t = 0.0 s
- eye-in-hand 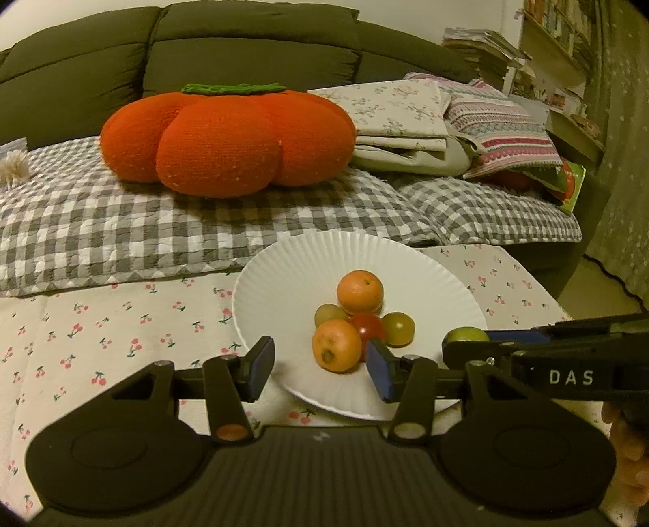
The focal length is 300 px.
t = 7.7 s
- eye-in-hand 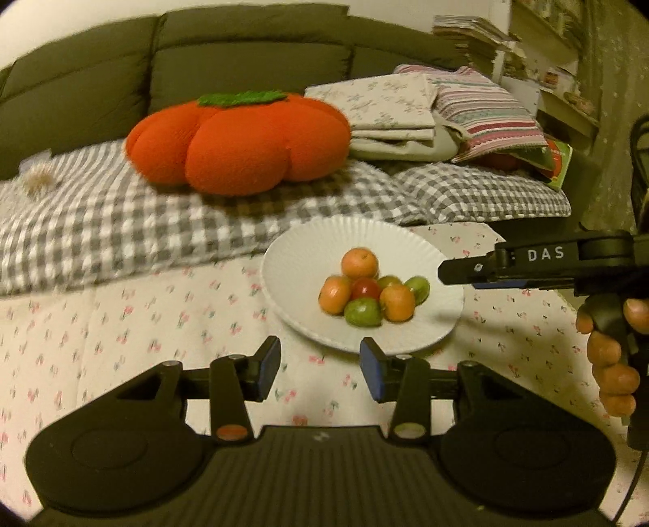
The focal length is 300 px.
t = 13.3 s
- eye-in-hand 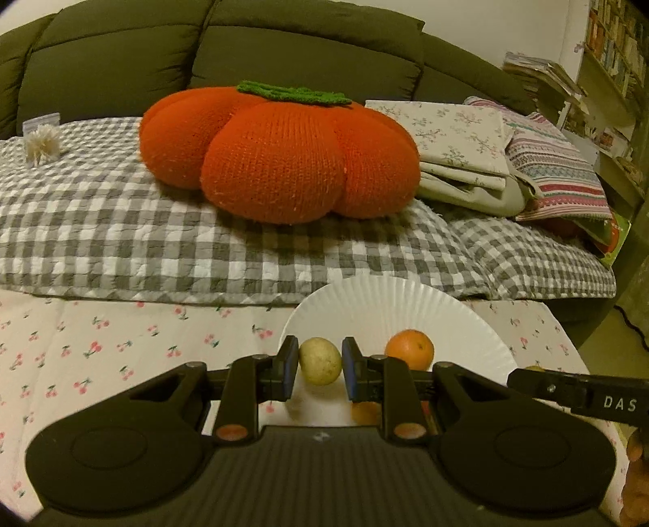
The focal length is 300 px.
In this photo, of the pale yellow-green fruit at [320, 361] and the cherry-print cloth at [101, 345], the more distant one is the cherry-print cloth.
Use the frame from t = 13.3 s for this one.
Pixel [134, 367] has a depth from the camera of 8 inches.
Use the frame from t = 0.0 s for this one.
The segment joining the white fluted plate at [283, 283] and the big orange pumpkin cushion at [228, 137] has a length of 6 inches.
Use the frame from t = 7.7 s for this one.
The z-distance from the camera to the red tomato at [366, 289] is 12 inches.
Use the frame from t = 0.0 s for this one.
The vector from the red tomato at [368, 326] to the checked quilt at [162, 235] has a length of 8 inches.
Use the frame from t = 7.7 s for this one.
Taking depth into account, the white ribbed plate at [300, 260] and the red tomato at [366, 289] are 3 inches apart.
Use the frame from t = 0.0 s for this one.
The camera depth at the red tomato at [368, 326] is 9 inches.
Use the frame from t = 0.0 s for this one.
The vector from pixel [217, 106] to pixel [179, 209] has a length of 5 inches.
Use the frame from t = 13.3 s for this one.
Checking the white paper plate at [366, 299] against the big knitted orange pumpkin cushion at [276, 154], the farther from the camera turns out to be the white paper plate.
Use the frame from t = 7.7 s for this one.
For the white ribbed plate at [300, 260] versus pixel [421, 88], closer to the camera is the white ribbed plate at [300, 260].
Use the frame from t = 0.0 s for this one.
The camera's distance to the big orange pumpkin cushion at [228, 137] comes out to 10 inches.
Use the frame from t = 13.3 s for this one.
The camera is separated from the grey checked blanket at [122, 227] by 9 inches.
